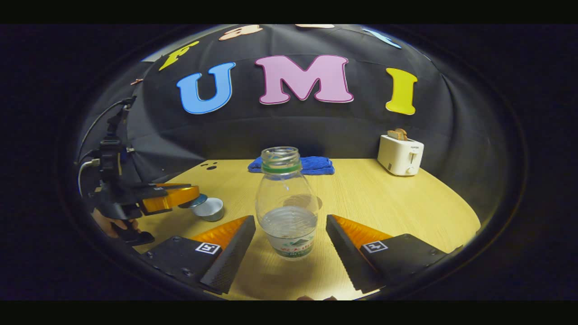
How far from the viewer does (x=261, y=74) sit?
404mm

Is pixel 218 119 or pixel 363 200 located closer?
pixel 363 200

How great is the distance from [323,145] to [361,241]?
1.967ft

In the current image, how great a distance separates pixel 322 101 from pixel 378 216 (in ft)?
1.701

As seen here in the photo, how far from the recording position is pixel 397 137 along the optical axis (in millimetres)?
396

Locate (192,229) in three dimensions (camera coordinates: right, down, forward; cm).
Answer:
(-24.7, 16.4, 24.5)

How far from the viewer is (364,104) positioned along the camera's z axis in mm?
446

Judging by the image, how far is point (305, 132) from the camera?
0.599 metres

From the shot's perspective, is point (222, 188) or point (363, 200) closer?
point (363, 200)

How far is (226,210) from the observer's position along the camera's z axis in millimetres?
337

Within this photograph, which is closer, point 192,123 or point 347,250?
point 347,250

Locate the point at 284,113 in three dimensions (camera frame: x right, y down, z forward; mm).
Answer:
(-22, -295, 546)

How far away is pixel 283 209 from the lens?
12.7 centimetres

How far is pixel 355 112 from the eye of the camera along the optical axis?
48.8 cm

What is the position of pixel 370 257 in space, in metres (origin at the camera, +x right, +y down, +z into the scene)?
(0.051, 0.060, 0.055)

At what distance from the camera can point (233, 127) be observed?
0.599m

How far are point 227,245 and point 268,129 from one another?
1.970ft

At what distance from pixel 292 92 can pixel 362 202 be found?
1.727 feet

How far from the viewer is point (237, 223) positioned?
12.3cm

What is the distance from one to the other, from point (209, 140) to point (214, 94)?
0.297 meters

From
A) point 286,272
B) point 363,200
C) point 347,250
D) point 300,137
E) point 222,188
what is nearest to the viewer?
point 347,250

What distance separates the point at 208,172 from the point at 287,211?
1.943 feet

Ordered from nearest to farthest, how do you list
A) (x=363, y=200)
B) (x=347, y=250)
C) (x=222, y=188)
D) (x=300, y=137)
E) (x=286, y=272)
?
(x=347, y=250) → (x=286, y=272) → (x=363, y=200) → (x=222, y=188) → (x=300, y=137)
